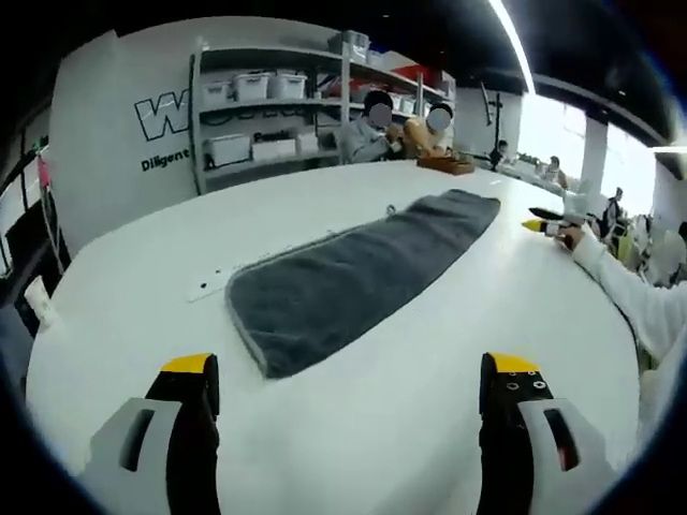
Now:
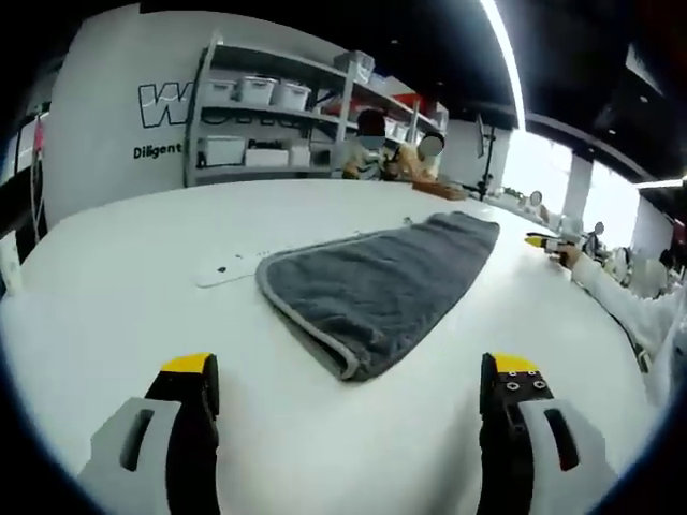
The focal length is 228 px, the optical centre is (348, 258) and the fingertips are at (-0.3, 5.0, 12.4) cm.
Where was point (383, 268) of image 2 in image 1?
[336, 273]
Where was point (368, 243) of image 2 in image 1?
[331, 244]
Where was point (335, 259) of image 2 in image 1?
[291, 268]
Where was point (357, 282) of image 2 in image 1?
[304, 292]
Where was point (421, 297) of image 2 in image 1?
[364, 303]
